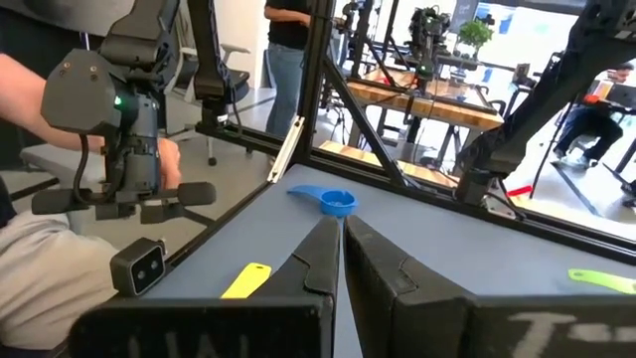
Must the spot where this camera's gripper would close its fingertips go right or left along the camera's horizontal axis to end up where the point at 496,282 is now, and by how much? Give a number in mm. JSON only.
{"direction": "right", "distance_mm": 252}

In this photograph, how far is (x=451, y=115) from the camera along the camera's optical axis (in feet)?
5.260

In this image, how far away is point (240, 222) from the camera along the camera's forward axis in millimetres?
507

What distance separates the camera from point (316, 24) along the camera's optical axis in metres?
0.611

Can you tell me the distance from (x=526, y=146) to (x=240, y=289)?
0.527 metres

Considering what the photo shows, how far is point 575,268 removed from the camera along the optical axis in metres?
0.521

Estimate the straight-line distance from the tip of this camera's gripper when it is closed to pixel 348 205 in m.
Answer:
0.476

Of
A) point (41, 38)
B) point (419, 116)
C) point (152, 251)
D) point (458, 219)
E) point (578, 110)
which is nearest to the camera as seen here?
point (152, 251)

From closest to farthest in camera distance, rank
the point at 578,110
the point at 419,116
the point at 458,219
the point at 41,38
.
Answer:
1. the point at 458,219
2. the point at 419,116
3. the point at 41,38
4. the point at 578,110

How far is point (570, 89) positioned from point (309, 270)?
0.560 m

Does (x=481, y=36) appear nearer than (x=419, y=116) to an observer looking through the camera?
No

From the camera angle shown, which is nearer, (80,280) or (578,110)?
(80,280)

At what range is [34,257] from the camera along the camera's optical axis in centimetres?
51.3

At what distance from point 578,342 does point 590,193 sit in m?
4.069

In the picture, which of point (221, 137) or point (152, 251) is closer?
point (152, 251)

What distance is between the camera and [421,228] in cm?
57.0

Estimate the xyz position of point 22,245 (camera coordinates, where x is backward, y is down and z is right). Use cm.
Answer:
(-52.4, 10.7, -48.0)

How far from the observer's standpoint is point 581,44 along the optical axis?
419mm

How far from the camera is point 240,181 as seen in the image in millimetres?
2508

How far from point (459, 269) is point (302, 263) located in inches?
18.85

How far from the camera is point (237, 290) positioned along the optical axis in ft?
1.190

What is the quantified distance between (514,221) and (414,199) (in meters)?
0.186

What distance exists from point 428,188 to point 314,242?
25.23 inches

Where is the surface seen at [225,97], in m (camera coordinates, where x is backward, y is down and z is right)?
(-0.775, -0.197, -0.217)

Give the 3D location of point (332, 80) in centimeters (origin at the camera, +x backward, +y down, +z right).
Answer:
(-64.9, -20.1, 3.4)

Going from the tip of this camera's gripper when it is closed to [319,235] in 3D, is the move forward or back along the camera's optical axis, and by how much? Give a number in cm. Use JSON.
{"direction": "back", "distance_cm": 2.2}

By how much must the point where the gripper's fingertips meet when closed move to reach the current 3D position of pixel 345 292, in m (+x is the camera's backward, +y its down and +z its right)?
(-0.301, 0.125, 0.028)
